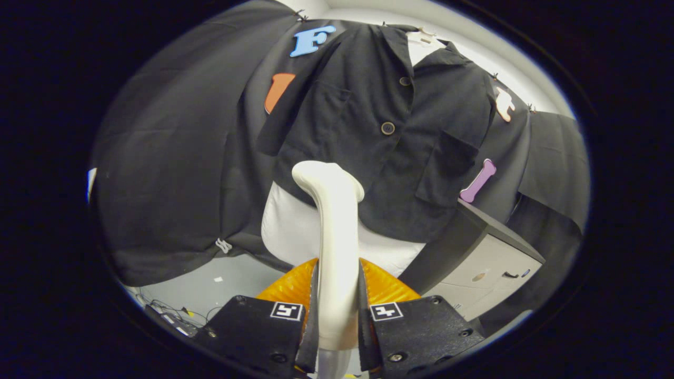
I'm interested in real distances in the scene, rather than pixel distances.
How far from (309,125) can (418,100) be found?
0.513 ft

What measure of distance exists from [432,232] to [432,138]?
0.162m

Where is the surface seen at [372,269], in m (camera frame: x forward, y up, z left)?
(0.111, -0.065, -0.022)

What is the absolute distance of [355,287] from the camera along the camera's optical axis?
94 mm

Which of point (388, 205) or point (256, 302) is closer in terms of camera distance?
point (256, 302)

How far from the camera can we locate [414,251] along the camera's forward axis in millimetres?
252

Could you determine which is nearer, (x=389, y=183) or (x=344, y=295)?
(x=344, y=295)

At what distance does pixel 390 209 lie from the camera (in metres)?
0.227

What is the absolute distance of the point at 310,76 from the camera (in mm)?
190

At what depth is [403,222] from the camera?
0.229m

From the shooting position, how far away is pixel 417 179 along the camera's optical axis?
0.214 m

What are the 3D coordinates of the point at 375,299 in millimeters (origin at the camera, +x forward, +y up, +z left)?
(75, -69, -19)

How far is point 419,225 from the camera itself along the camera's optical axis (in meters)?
0.230

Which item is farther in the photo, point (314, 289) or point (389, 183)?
point (389, 183)

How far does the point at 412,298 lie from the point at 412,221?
0.171m

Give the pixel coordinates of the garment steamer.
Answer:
[334, 236]

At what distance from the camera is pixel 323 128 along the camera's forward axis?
21.2 centimetres

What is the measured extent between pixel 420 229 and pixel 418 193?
66mm
